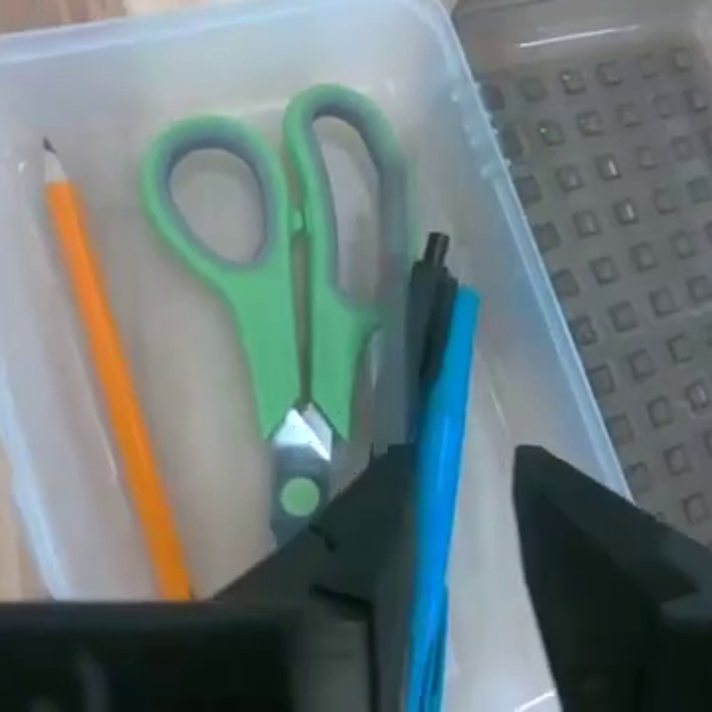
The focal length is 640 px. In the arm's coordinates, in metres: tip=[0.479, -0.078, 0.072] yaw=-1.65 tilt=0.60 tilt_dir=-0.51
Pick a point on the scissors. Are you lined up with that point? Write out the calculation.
Scissors: pixel (305, 402)
Going straight down, the gripper lands at: (367, 476)
Gap right in the image ≈ -0.020 m
Gap up in the image ≈ 0.020 m
Image right, in the arm's axes = (cos(yaw), sin(yaw)) = (cos(-1.65), sin(-1.65)) = (-0.079, -0.997)
Image up, in the arm's axes = (-sin(yaw), cos(yaw)) = (0.997, -0.079)
Move = gap right × image right + gap up × image up = -0.020 × (-0.079, -0.997) + 0.020 × (0.997, -0.079) = (0.022, 0.018) m
Target = tip + move = (0.479, -0.078) + (0.022, 0.018) = (0.501, -0.060) m
Distance to move = √(0.022² + 0.018²) = 0.028 m
Lined up (within 0.02 m)? 0.028 ≥ 0.02, so no
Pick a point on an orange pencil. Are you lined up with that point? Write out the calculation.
Orange pencil: pixel (151, 505)
Going straight down, the gripper lands at: (367, 476)
Gap right in the image ≈ -0.058 m
Gap up in the image ≈ -0.008 m
Image right, in the arm's axes = (cos(yaw), sin(yaw)) = (cos(-1.65), sin(-1.65)) = (-0.079, -0.997)
Image up, in the arm's axes = (-sin(yaw), cos(yaw)) = (0.997, -0.079)
Move = gap right × image right + gap up × image up = -0.058 × (-0.079, -0.997) + (-0.008) × (0.997, -0.079) = (-0.003, 0.058) m
Target = tip + move = (0.479, -0.078) + (-0.003, 0.058) = (0.476, -0.020) m
Distance to move = √((-0.003)² + 0.058²) = 0.058 m
Lined up (within 0.02 m)? 0.058 ≥ 0.02, so no
